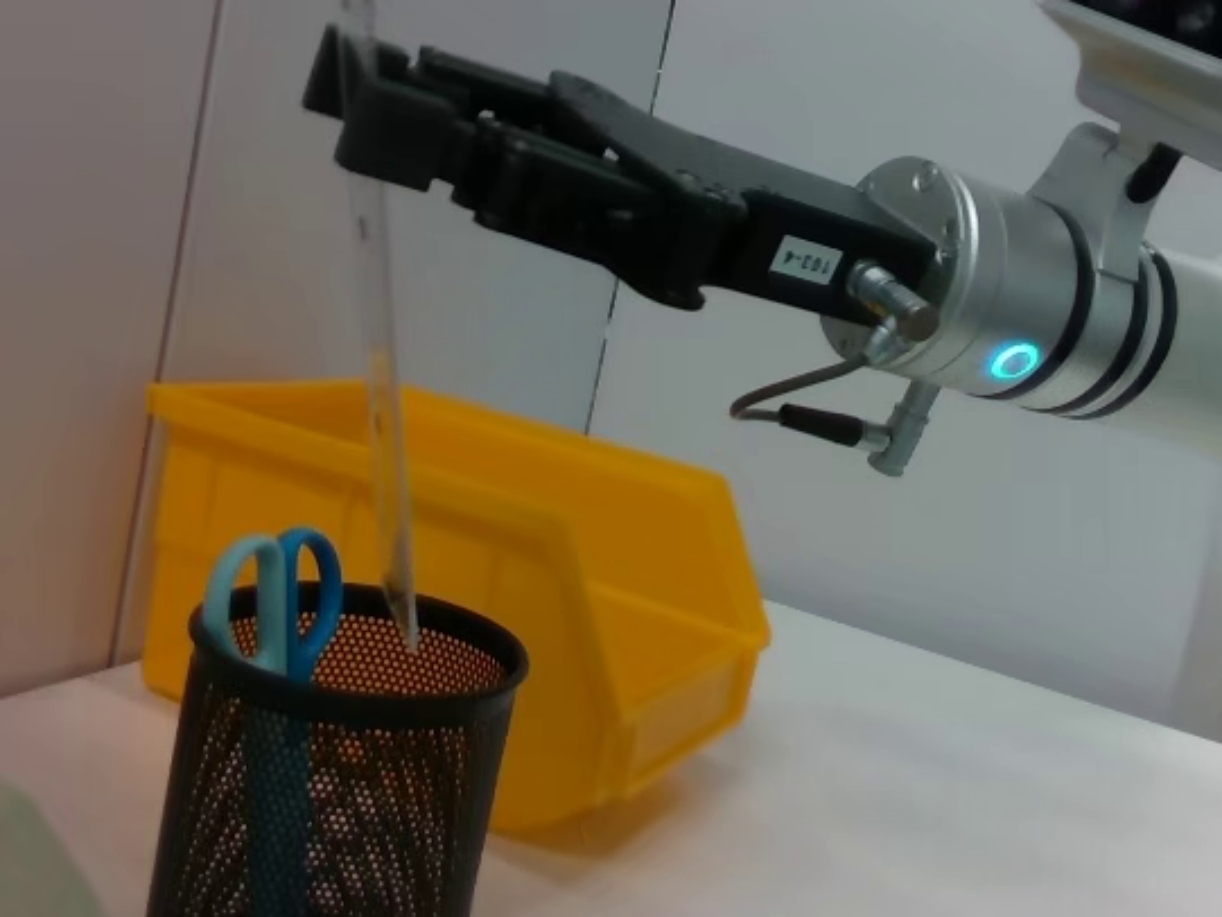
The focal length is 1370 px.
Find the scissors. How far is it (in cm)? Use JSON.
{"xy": [287, 651], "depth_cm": 34.7}
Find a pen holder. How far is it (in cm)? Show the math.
Pixel: (333, 793)
Edge pixels: (177, 739), (492, 785)
Span in the image = sqrt((492 - 177)**2 + (785 - 739)**2) = 318 px
Physical span ~ 7.5 cm
Depth = focal length * physical span / span in the image = 1370 * 7.5 / 318 = 32.3 cm
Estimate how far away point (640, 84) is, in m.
0.881
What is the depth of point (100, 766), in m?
0.475
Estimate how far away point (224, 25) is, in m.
0.539
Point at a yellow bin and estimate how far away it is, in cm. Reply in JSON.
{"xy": [599, 549], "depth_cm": 59.3}
